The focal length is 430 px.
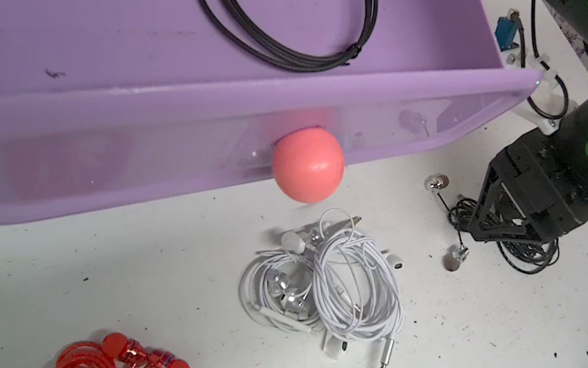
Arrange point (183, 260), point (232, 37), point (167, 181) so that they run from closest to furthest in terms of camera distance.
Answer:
point (167, 181)
point (232, 37)
point (183, 260)

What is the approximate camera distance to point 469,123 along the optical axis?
7.36 inches

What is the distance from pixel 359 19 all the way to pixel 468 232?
23.7cm

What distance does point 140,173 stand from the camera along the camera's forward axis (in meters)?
0.13

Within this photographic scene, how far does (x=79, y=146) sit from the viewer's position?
0.356 feet

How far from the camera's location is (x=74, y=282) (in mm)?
268

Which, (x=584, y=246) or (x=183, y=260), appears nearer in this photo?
(x=183, y=260)

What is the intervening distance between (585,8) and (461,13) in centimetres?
8.2

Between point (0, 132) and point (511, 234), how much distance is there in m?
0.35

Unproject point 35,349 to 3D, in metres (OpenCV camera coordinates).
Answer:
(-0.132, 0.082, 0.249)

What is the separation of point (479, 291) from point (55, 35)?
33.2cm

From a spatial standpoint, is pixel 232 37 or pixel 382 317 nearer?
pixel 232 37

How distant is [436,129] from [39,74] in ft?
0.47

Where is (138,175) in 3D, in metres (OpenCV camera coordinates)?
(-0.042, -0.002, 0.132)

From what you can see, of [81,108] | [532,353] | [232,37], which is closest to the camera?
[81,108]

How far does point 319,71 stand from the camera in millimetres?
190

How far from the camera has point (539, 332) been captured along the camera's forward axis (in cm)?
35.2

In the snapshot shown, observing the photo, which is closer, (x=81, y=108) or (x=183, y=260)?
(x=81, y=108)

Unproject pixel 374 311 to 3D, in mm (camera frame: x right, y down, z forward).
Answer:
(60, 86, 307)

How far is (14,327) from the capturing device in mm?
251

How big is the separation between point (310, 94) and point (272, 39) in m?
0.07

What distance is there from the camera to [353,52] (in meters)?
0.20

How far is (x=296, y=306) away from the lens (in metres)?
0.29
